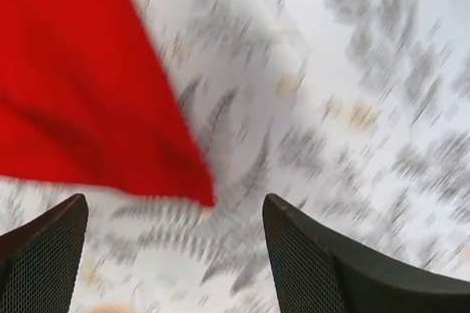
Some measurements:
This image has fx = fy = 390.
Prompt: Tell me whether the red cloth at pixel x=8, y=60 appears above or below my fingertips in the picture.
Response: Above.

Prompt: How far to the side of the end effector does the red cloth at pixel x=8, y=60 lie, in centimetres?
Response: Left: 9.3cm.

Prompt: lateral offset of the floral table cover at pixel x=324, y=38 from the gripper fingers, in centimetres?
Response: Right: 7.4cm.

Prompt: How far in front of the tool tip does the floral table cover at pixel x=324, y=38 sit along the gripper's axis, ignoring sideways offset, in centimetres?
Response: 8.8cm.

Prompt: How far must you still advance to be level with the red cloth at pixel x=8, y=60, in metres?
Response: 0.096m.

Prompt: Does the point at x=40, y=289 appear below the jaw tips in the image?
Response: Yes.

